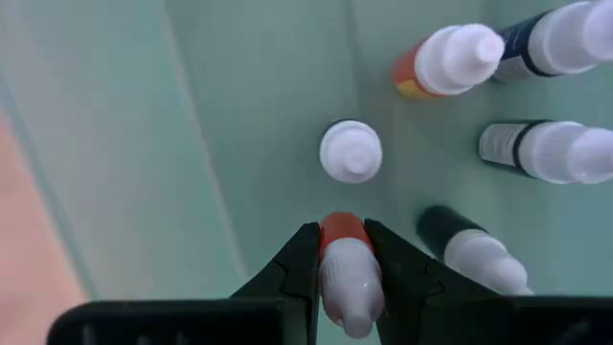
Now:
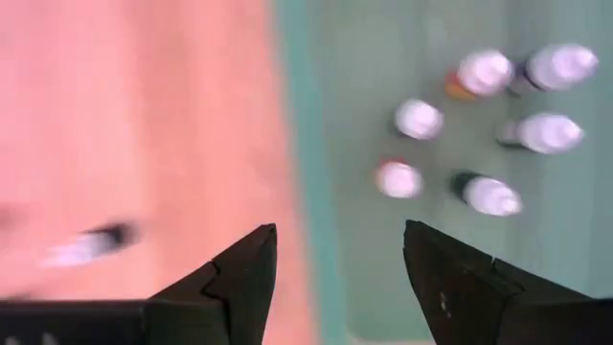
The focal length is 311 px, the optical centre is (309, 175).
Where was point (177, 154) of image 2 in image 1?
out of view
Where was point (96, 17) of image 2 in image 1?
out of view
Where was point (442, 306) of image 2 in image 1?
on the gripper
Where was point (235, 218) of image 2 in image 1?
hidden
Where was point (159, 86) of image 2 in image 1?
out of view
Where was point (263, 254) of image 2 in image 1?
on the gripper
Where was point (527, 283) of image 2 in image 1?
on the gripper
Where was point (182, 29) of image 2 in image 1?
out of view
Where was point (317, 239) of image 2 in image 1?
hidden
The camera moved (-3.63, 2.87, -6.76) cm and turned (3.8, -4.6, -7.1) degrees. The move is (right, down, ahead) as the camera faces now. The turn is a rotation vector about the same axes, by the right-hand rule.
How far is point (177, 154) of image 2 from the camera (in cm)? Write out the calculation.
Same point in image 1: out of view, so can't triangulate
Depth by eye ≈ 20.6 cm
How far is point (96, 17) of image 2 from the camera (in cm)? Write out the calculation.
Same point in image 1: out of view, so can't triangulate
Depth by eye ≈ 20.1 cm
